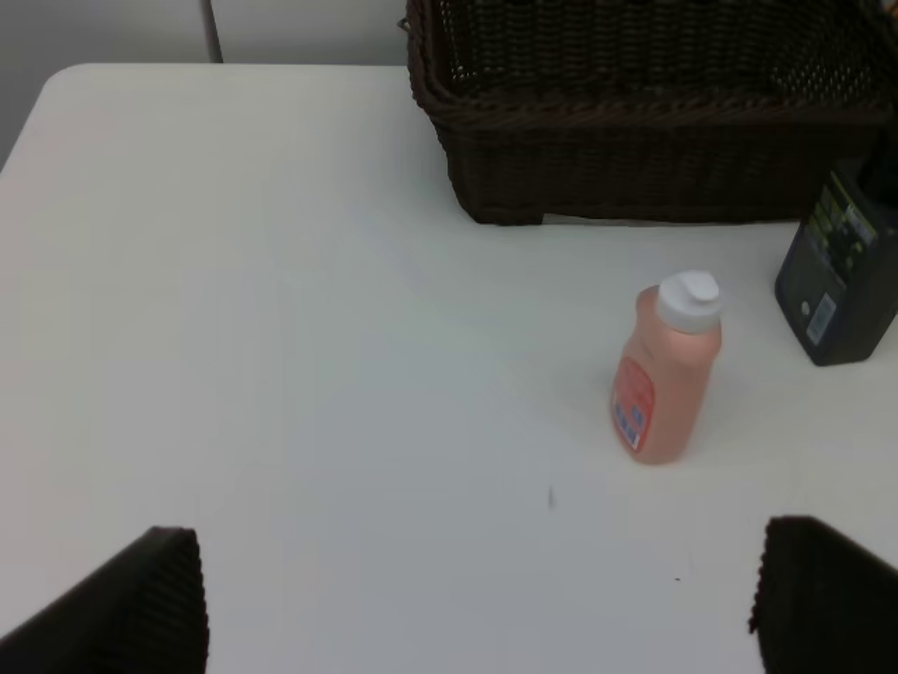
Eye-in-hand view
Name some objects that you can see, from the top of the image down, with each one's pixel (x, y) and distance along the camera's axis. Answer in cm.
- dark brown wicker basket: [654, 110]; 46.9 cm
- pink bottle: [661, 379]; 39.5 cm

